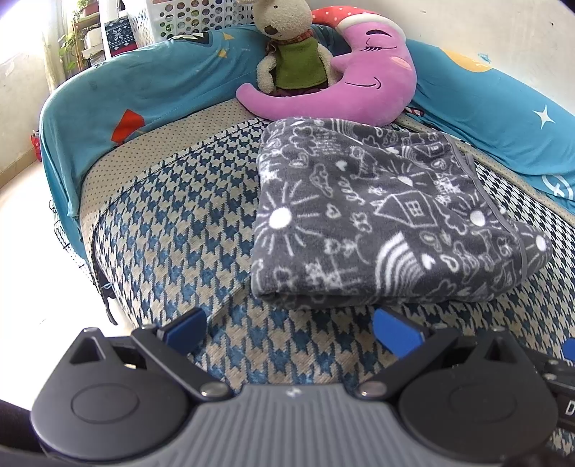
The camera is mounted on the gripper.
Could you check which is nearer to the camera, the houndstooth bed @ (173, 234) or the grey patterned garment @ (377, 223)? The grey patterned garment
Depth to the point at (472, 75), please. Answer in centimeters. 34.0 cm
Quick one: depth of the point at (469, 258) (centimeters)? 16.6 cm
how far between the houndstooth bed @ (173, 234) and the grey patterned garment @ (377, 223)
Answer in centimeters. 18.9 cm
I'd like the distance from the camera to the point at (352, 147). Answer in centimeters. 23.2 cm
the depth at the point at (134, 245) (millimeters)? 246 mm
